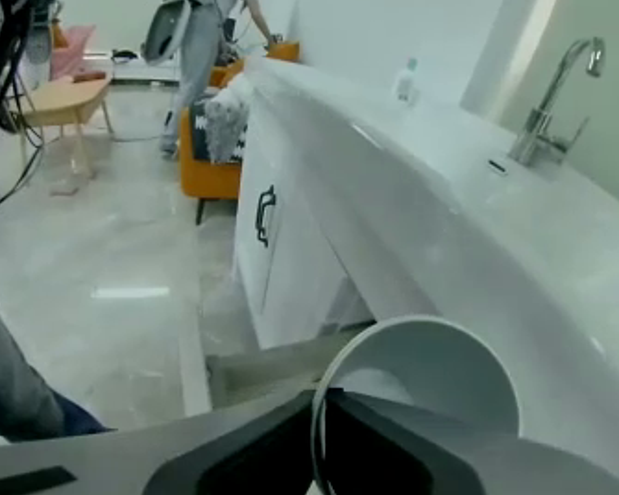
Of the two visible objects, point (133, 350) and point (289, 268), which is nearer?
point (289, 268)

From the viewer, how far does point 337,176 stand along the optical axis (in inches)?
9.06

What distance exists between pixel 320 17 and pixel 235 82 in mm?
804

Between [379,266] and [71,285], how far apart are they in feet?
3.865

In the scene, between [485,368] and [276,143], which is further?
[276,143]

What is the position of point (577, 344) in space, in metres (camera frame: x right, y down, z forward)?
(0.096, 0.035, 0.072)

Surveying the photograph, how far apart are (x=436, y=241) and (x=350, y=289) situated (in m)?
0.178

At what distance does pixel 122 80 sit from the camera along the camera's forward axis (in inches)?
108.46

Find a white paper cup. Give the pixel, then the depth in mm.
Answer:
(431, 368), 119 mm

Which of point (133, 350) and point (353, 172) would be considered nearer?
point (353, 172)

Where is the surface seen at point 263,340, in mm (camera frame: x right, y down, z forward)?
(-122, 245, 703)

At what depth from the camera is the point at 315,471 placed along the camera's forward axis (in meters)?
0.092

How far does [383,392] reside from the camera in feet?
0.405

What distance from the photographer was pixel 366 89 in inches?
27.40

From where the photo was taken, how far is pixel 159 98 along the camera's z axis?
253.1cm

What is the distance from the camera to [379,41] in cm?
94.0

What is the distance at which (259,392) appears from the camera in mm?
305

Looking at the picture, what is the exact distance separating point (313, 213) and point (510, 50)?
0.786 meters
